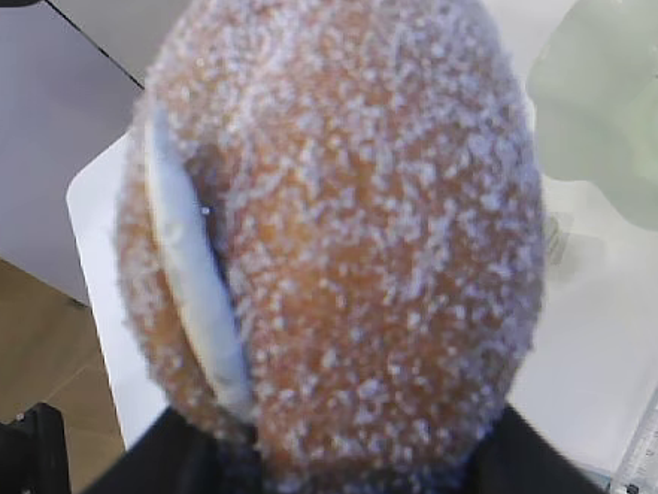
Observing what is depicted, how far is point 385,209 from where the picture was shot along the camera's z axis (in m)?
0.073

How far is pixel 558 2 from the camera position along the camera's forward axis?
581mm

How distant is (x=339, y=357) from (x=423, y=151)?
0.023 m

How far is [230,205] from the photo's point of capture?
0.078 meters

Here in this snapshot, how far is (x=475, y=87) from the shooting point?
0.256ft

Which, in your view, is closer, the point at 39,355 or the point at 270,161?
the point at 270,161

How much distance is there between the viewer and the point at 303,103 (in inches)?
2.96

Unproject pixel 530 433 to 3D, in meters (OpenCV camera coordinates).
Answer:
(0.025, 0.023, 0.091)

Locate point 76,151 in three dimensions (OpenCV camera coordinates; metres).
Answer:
(-0.427, -0.162, 1.245)

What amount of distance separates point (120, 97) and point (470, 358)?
118.4 cm

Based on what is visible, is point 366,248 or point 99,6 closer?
point 366,248

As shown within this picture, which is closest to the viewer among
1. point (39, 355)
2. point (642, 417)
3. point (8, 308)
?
point (642, 417)

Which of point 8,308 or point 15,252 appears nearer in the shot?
point 15,252

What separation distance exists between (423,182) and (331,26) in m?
0.020

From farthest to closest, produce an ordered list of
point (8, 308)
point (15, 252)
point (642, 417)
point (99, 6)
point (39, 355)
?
point (8, 308) → point (39, 355) → point (15, 252) → point (99, 6) → point (642, 417)

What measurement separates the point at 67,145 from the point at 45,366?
0.932 m

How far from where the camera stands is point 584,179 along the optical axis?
0.444m

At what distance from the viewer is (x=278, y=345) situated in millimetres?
76

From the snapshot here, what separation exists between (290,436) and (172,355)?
0.016 m

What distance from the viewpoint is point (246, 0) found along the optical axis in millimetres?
83

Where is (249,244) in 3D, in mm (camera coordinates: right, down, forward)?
(-8, 0, 76)

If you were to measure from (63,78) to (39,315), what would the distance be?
1.150 metres

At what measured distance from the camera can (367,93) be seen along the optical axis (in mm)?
74
